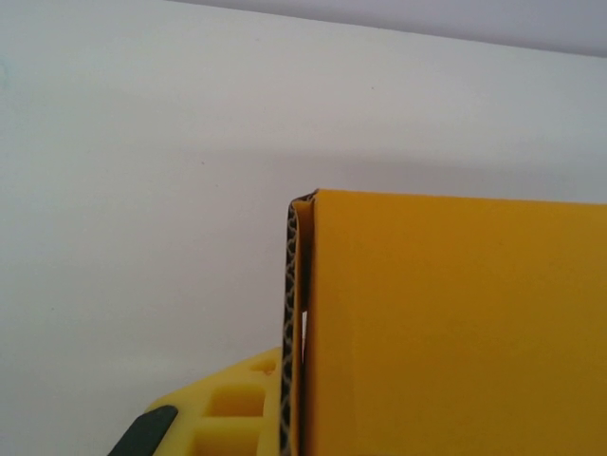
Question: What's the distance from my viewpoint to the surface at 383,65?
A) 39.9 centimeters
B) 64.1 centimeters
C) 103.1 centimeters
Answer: A)

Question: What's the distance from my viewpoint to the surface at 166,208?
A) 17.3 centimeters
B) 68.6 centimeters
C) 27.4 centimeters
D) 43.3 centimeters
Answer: C)

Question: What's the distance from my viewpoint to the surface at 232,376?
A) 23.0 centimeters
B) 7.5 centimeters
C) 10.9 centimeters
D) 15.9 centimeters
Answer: B)

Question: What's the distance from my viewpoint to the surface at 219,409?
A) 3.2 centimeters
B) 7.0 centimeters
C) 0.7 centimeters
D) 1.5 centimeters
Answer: B)

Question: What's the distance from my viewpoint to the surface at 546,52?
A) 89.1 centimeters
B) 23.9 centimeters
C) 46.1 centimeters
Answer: C)

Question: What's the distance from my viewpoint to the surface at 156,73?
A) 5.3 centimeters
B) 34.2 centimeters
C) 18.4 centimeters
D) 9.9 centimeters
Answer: B)

